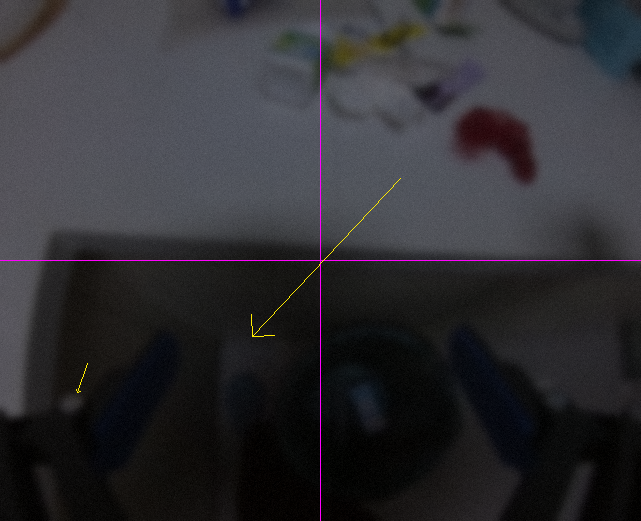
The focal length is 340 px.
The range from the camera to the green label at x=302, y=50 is 207 millimetres.
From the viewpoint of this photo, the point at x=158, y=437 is 456 millimetres away.
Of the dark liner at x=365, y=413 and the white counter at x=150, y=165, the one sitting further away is the dark liner.
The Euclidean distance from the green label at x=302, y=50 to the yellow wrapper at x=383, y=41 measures 86 millimetres.
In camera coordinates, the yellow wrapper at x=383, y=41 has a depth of 244 millimetres.
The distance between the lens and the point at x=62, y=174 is 204 millimetres.
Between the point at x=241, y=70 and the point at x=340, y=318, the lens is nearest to the point at x=241, y=70.
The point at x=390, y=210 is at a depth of 216 millimetres.
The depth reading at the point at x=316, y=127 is 234 millimetres.
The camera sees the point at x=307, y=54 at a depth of 205 millimetres.
